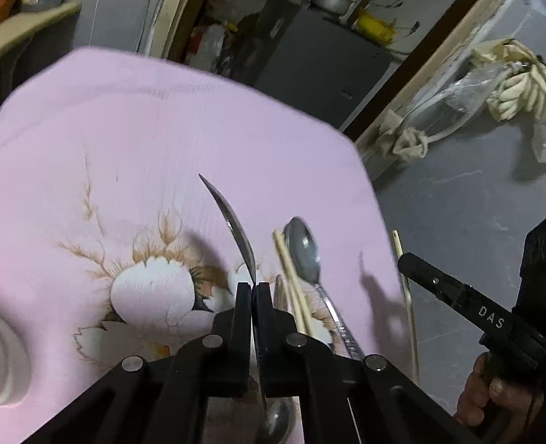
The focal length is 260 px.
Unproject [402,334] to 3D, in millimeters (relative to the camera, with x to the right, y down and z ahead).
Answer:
(145, 121, 237)

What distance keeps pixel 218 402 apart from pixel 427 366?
70.7 centimetres

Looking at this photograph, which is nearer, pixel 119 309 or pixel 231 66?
pixel 119 309

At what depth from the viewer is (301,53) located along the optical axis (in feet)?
2.741

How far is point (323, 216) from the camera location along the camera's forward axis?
0.860 ft

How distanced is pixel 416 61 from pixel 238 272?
2.782 feet

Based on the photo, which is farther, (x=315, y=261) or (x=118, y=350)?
(x=315, y=261)

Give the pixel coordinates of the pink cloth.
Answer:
(155, 134)

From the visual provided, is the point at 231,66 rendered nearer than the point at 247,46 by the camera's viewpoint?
No

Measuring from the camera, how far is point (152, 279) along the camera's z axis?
14.2 centimetres

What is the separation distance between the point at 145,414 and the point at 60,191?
0.521ft

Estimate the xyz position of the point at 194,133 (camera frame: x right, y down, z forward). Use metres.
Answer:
(-0.073, -0.084, 0.225)

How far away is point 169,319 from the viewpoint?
0.447 feet

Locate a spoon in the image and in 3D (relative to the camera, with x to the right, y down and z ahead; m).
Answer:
(236, 231), at (-0.022, 0.006, 0.154)

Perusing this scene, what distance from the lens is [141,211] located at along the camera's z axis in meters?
0.163

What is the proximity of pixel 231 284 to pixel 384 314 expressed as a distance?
169 millimetres

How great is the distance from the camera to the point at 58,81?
6.67 inches

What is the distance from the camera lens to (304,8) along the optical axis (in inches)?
26.60

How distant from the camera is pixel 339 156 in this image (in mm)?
354
